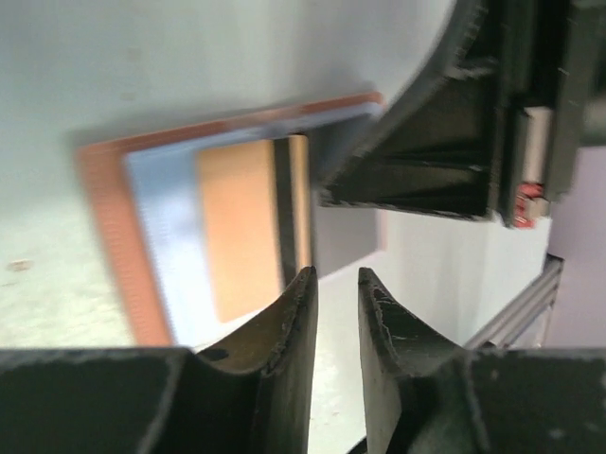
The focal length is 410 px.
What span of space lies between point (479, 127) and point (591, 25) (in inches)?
2.03

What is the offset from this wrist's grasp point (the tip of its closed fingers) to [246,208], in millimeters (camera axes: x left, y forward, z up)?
(39, 48, 27)

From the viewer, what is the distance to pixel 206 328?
0.21 metres

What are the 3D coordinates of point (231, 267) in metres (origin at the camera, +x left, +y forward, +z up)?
(0.034, 0.203, -0.020)

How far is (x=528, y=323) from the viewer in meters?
0.55

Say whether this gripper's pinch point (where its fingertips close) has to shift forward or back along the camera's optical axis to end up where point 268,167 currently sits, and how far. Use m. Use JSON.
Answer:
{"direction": "forward", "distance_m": 0.048}

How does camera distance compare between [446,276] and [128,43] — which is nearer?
[128,43]

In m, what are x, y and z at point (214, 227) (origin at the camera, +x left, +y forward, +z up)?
(0.040, 0.193, 0.000)

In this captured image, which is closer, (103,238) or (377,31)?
(103,238)

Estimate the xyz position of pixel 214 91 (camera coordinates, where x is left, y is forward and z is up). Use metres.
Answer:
(0.037, 0.177, 0.058)

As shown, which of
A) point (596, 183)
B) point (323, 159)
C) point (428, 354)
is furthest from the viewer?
point (596, 183)

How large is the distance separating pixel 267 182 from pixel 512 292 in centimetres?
41.0

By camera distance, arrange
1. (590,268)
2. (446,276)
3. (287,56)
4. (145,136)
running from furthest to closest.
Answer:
(590,268), (446,276), (287,56), (145,136)

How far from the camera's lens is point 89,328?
6.85 inches

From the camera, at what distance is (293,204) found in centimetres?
20.6

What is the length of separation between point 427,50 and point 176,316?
217 millimetres

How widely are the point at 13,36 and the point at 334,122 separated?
137 millimetres

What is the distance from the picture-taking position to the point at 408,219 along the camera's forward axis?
0.968ft

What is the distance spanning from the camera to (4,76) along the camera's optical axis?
135 mm

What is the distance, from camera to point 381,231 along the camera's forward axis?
0.900ft

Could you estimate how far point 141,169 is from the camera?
168 millimetres

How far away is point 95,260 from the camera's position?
168mm

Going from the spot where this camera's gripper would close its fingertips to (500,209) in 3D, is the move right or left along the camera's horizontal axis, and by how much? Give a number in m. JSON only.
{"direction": "right", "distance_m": 0.069}

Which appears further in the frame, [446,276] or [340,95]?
[446,276]

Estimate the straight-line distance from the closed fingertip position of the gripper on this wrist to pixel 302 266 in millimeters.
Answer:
77

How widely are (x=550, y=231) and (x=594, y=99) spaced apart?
1.699 ft

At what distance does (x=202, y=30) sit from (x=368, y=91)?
0.338ft
